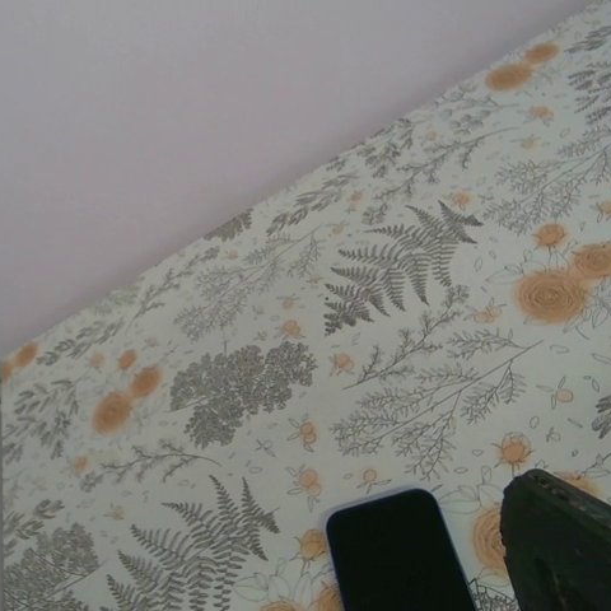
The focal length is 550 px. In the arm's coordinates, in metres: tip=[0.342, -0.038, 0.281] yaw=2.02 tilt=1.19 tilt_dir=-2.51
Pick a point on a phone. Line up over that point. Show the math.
Phone: at (397, 569)
Going straight down, the gripper lands: below the picture
Error right in the picture ≈ -0.019 m
Error up in the picture ≈ 0.058 m
Picture right, in the arm's axes = (cos(yaw), sin(yaw)) = (cos(2.02), sin(2.02)) = (-0.434, 0.901)
Picture up, in the arm's axes = (-sin(yaw), cos(yaw)) = (-0.901, -0.434)
Move = error right × picture right + error up × picture up = -0.019 × (-0.434, 0.901) + 0.058 × (-0.901, -0.434) = (-0.044, -0.042) m
Goal = tip + move = (0.342, -0.038) + (-0.044, -0.042) = (0.298, -0.080) m
Length of the move = √((-0.044)² + (-0.042)²) = 0.061 m
Already lined up (within 0.02 m)? 0.061 ≥ 0.02, so no
